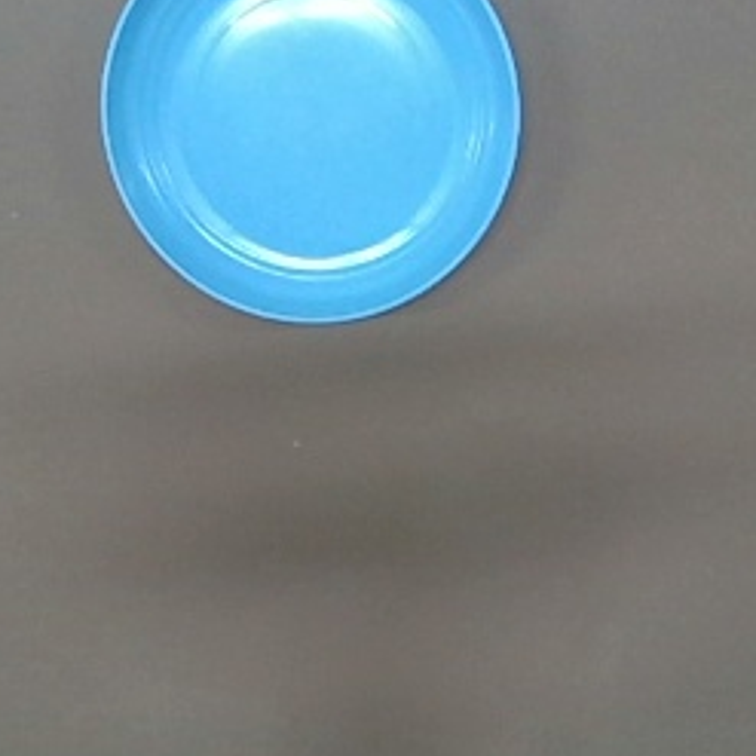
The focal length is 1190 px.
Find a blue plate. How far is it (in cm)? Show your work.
Position in the image: (310, 108)
Opposite edges: (102, 110), (521, 110)
Apparent size = 521 - 102 = 419 px
Physical size ≈ 20.0 cm
Depth = focal length · physical size / apparent size = 1190 · 20.0 / 419 = 56.8 cm
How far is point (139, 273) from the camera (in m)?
0.606
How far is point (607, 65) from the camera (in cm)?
57.9
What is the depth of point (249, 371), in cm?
62.0
